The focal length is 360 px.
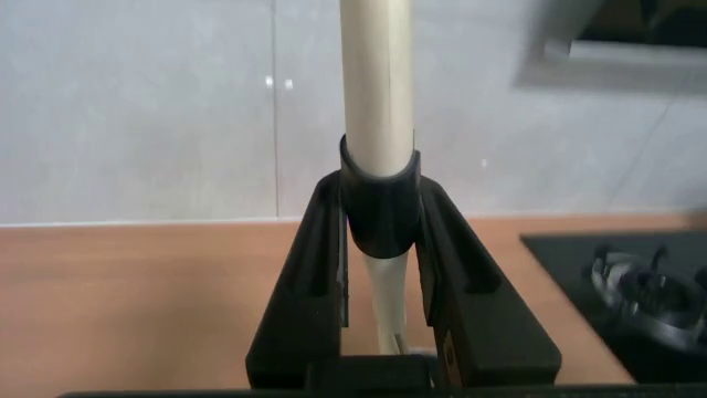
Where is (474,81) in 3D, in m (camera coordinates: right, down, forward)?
(0.224, -0.224, 0.659)

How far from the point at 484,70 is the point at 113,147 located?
26.58 inches

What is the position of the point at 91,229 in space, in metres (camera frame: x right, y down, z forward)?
(-0.471, 0.049, 0.626)

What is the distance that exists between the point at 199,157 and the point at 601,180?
0.898 m

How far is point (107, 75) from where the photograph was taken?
541mm

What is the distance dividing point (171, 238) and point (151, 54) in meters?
0.308

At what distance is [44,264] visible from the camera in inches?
21.61

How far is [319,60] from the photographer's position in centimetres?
58.8

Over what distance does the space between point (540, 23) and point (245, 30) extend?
49.8 centimetres

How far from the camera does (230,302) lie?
546 millimetres

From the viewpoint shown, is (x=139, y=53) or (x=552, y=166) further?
(x=552, y=166)

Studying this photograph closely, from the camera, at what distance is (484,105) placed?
695 mm

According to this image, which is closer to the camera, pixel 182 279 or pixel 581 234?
pixel 182 279

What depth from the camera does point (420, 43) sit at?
593mm

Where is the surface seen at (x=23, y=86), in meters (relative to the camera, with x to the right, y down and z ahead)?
(-0.501, -0.174, 0.527)

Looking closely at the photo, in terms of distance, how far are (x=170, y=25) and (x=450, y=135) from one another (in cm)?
52.4

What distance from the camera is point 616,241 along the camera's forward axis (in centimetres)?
75.1

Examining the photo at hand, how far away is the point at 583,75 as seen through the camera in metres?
0.690

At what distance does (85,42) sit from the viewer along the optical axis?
20.04 inches

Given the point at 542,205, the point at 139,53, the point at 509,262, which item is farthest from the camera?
the point at 542,205

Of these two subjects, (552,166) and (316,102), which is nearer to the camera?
(316,102)

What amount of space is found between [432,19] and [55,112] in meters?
0.626

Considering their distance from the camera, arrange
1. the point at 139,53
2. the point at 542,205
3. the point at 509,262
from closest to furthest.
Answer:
the point at 139,53 < the point at 509,262 < the point at 542,205
